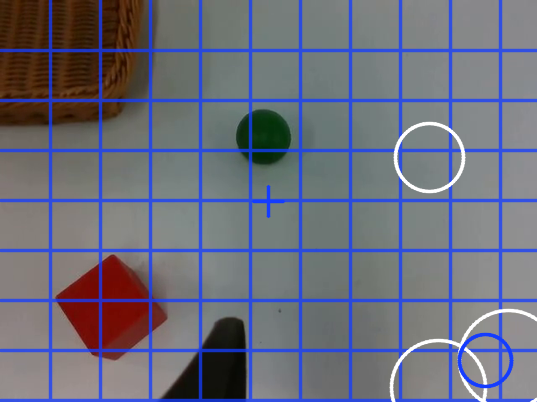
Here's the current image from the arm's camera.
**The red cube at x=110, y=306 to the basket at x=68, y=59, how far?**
~230mm

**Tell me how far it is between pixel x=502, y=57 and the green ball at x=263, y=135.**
About 235mm apart.

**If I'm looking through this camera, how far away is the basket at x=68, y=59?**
Depth: 442mm.

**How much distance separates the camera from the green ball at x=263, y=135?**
Depth: 395mm.

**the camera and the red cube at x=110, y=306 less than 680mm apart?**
Yes

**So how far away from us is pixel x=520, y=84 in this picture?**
About 449mm from the camera.

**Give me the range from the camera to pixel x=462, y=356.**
I'd say 370mm.

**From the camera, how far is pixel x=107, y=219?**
Its depth is about 412mm.

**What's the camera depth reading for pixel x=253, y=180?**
That's 421mm.

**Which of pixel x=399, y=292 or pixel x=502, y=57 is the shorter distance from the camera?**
It's pixel x=399, y=292.

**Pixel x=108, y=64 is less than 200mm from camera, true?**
No

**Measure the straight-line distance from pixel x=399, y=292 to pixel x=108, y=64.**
approx 305mm

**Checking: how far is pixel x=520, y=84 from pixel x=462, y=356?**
I'd say 243mm.

